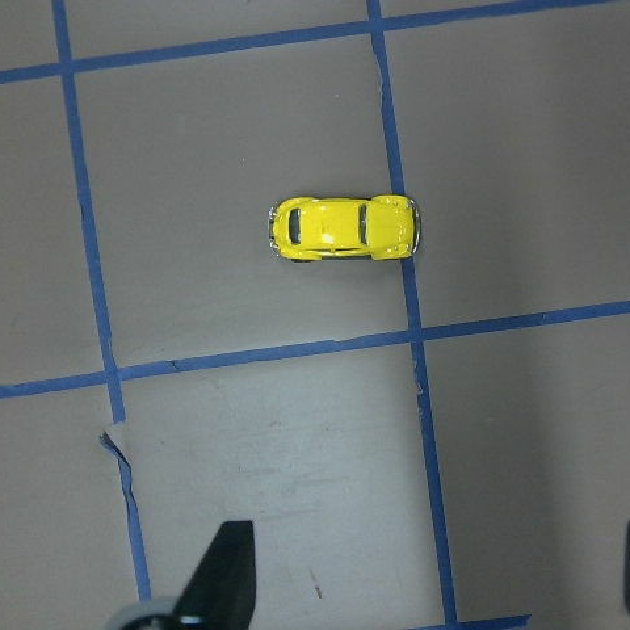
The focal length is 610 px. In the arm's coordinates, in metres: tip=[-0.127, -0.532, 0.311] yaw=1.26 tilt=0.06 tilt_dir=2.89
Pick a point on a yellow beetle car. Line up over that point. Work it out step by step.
Yellow beetle car: at (310, 229)
Going straight down, the gripper lands at: (405, 369)
Error right in the image ~ -0.071 m
Error up in the image ~ 0.110 m
Image right, in the arm's axes = (cos(yaw), sin(yaw)) = (cos(1.26), sin(1.26)) = (0.306, 0.952)
Image up, in the arm's axes = (-sin(yaw), cos(yaw)) = (-0.952, 0.306)
Move = error right * image right + error up * image up = -0.071 * (0.306, 0.952) + 0.110 * (-0.952, 0.306) = (-0.126, -0.034) m
Target = tip + move = (-0.127, -0.532) + (-0.126, -0.034) = (-0.253, -0.566) m
Length of the move = sqrt((-0.126)**2 + (-0.034)**2) = 0.131 m
Lined up already (within 0.02 m)? 0.131 >= 0.02, so no
